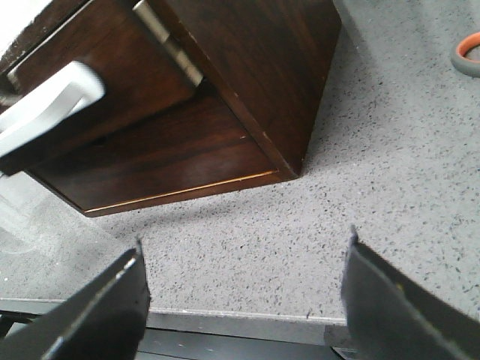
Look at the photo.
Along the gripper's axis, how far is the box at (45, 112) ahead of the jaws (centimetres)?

15.2 centimetres in the pointing direction.

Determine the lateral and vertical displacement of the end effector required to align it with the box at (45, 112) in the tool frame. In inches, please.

Move the gripper 5.2 inches left and 0.8 inches up.

